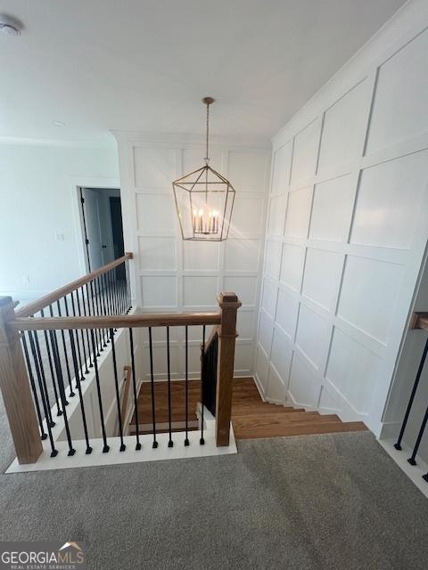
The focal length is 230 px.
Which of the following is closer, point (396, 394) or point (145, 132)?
point (396, 394)

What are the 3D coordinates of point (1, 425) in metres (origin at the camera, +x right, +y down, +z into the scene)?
(-1.38, 0.91, 1.50)

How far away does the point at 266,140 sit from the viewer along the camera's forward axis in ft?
10.2

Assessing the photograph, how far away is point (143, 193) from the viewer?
3.17 m

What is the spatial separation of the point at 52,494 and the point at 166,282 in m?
2.65

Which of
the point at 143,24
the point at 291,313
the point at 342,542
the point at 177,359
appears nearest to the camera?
the point at 342,542

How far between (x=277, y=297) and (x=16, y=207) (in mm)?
4377

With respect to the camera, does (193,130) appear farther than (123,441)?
Yes

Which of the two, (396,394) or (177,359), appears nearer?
(396,394)

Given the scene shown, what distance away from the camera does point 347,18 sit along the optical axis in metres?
1.27

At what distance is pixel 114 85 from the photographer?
1930mm

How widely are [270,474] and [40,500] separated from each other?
3.53ft

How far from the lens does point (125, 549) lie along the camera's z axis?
2.91ft

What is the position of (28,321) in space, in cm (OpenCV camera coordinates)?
(-84, 17, 105)

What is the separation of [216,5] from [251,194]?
7.23ft

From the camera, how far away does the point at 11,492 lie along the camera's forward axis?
1.07m

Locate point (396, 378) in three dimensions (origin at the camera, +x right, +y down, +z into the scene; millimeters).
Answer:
(1052, 538, 1335)

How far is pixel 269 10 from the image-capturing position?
1.22m

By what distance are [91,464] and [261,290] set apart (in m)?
2.96

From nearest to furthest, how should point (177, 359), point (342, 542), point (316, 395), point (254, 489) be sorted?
point (342, 542), point (254, 489), point (316, 395), point (177, 359)

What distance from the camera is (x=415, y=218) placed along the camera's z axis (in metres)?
1.19

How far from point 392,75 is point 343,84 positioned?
1.59 feet

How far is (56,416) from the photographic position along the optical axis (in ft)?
5.12
